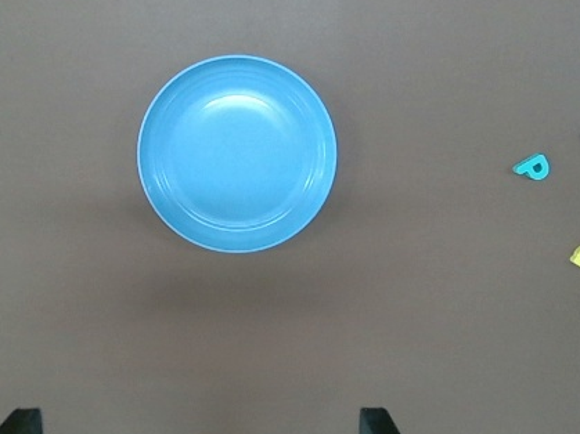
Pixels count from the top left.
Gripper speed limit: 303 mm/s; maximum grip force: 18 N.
Point 569,122: less than 43 cm from camera? Answer in JSON.
Answer:
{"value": false}
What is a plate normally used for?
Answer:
Serving or holding food.
Please verify whether the lens is less than 30 cm from point 220,72. Answer in JSON.
Answer:
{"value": false}
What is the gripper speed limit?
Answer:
The gripper speed limit is 303 mm/s.
I'd like the distance from the camera to the blue plate near 236,154. (in cm) Answer in JSON.
Answer:
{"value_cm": 54.8}
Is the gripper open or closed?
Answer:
The gripper is open.
Checking: how far is point 364,378 from my camera right now? (in cm) Answer in JSON.
Answer:
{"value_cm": 63.1}
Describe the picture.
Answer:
A round blue plate sits on a plain grey-brown surface, with a small turquoise letter P and part of a yellow object to the right and two dark gripper tips at the bottom edge.
